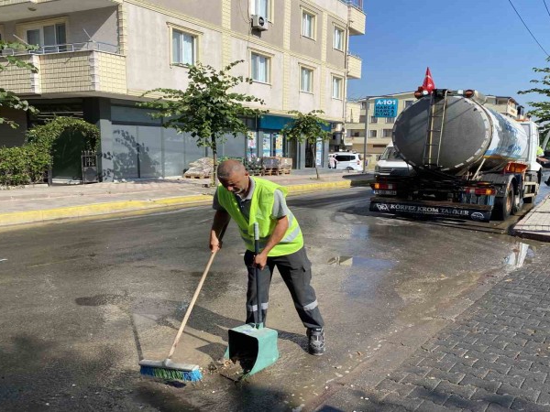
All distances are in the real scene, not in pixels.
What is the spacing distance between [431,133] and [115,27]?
13.1 meters

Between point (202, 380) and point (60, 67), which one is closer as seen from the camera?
point (202, 380)

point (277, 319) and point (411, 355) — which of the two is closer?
point (411, 355)

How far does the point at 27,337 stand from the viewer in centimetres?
427

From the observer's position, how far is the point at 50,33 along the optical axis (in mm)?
19584

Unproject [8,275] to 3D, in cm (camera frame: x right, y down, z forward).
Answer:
(-335, 87, 628)

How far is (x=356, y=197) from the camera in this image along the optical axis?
55.4ft

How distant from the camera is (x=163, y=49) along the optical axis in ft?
63.9

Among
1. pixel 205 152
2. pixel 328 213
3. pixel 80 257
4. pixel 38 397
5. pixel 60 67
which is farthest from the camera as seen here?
pixel 205 152

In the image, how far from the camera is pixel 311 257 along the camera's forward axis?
7.42m

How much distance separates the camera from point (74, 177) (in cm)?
1930

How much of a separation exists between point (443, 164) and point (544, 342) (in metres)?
6.24

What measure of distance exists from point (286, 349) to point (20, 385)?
196 centimetres

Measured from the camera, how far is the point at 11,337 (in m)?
4.27

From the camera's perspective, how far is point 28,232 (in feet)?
31.5

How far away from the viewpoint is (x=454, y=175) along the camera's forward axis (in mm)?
10419

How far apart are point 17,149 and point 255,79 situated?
1222 centimetres

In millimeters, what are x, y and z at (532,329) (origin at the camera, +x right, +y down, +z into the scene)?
(2470, 1185, 4544)

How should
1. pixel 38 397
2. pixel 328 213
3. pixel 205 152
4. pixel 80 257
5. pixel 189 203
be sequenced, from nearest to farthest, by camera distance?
pixel 38 397
pixel 80 257
pixel 328 213
pixel 189 203
pixel 205 152

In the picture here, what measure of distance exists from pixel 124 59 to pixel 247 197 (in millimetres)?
16007

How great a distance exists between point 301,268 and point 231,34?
20.8m

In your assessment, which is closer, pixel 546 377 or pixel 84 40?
pixel 546 377

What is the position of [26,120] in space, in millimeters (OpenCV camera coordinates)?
(-10315, -3559, 20640)
